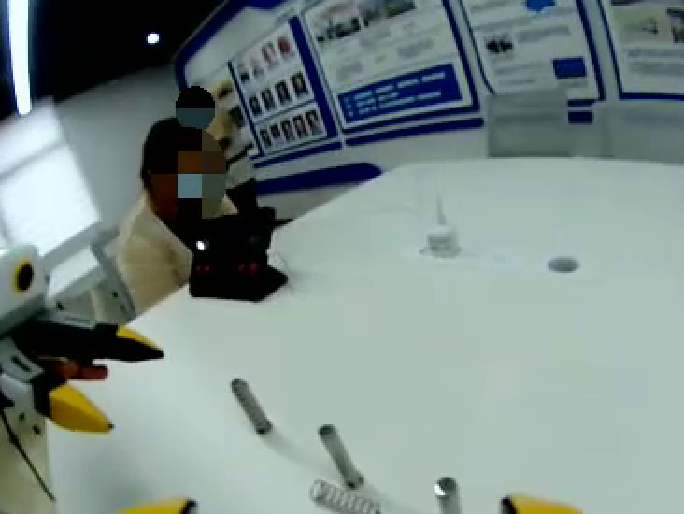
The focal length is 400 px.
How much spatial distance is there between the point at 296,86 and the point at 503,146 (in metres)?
1.910

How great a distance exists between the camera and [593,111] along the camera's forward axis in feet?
2.560

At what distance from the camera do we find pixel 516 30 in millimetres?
1681

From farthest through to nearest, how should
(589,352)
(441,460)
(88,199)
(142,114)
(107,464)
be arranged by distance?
(142,114) > (88,199) > (107,464) > (589,352) > (441,460)

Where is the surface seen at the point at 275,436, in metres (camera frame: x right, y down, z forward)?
(-0.059, 0.154, 0.311)

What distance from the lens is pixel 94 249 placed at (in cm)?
119.0

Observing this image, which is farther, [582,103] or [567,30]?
[582,103]

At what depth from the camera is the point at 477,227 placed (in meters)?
0.599

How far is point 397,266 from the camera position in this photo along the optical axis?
1.817ft

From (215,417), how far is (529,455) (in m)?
0.295

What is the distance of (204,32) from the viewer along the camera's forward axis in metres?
3.523

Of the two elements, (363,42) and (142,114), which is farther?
(142,114)

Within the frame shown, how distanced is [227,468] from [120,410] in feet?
0.769

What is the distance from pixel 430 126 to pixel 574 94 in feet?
3.175

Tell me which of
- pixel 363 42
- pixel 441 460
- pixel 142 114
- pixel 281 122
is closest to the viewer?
pixel 441 460

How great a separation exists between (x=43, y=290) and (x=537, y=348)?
0.435 metres

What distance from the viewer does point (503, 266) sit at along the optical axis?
1.507 feet

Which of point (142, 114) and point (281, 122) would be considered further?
point (142, 114)

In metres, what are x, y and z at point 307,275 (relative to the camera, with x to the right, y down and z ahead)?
(-0.055, 0.029, 0.624)

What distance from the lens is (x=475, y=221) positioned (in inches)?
24.62

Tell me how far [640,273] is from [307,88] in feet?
9.880

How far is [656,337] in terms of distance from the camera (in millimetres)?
261

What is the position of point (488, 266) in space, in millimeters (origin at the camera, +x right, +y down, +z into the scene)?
(185, 8, 473)
